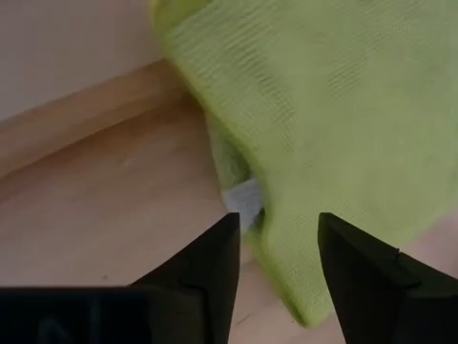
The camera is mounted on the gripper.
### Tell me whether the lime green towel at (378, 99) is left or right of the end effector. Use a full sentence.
Relative to my fingers, the lime green towel at (378, 99) is on my right.

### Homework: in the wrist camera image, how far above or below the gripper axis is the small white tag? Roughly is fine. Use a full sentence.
Relative to where the jaws point in the wrist view, the small white tag is 6 mm up.

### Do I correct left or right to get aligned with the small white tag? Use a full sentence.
With the gripper as reference, the small white tag sits to the left.

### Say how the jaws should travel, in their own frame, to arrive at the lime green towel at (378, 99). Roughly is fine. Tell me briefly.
Go 48 mm right, 39 mm up and 51 mm forward.

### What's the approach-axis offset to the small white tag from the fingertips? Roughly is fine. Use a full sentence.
Only counting the approach direction, the small white tag is forward of the fingertip plane by 15 mm.

